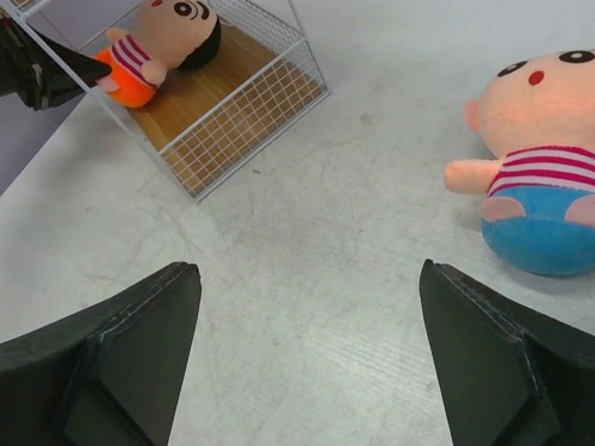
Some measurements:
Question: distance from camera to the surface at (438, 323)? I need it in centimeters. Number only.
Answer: 13.1

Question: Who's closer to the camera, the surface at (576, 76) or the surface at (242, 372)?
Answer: surface at (576, 76)

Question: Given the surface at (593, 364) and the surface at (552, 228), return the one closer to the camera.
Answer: surface at (593, 364)

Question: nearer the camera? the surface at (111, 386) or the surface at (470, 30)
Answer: surface at (111, 386)

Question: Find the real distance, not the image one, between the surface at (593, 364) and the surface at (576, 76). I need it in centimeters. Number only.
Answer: 30.6

